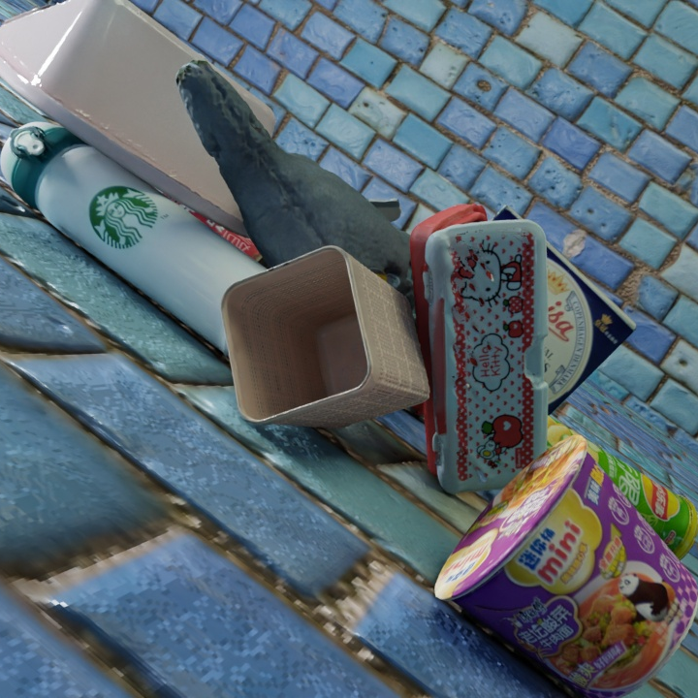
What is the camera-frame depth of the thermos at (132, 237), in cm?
62.5
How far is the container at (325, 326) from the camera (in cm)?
56.6
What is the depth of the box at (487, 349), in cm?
61.9
